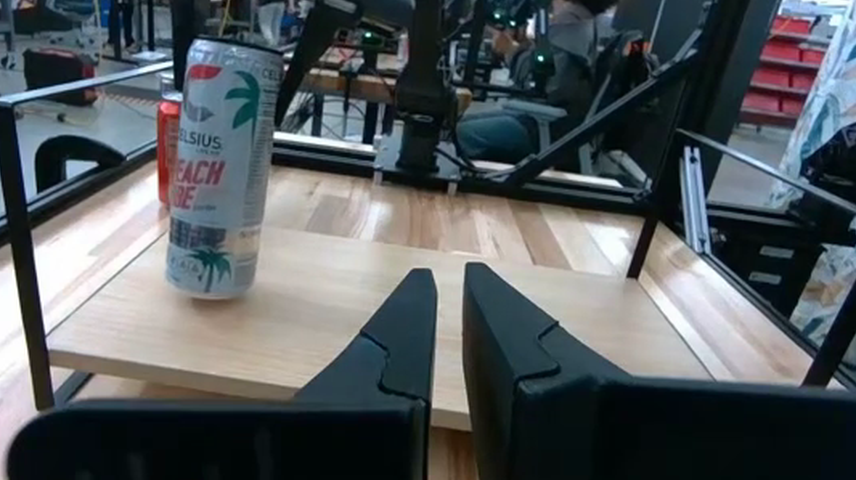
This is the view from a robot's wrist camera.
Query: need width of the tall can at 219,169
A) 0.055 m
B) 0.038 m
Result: A) 0.055 m
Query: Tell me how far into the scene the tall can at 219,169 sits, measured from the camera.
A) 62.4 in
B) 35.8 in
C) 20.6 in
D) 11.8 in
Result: D) 11.8 in
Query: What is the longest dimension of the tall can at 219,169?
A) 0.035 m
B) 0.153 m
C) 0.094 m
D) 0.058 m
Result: B) 0.153 m
